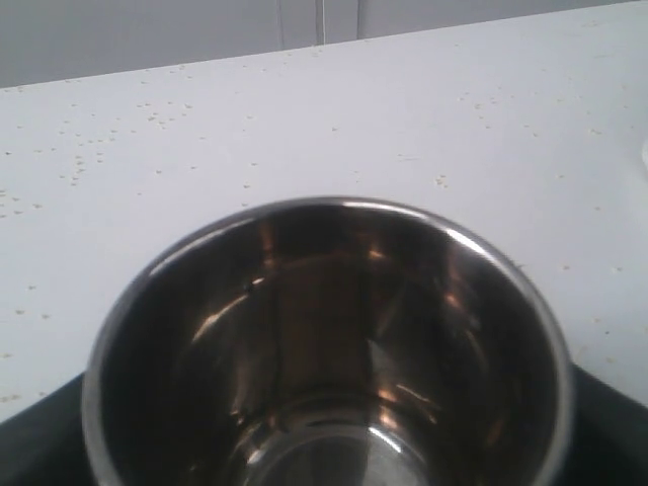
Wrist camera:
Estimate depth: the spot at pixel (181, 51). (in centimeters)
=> about 33cm
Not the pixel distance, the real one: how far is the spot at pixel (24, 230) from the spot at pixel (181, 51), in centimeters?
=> about 17cm
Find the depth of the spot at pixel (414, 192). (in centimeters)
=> about 22cm
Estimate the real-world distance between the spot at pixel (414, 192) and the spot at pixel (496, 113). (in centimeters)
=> about 8cm
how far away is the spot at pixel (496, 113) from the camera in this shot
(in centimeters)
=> about 27cm
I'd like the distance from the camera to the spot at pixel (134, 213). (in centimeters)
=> about 22cm
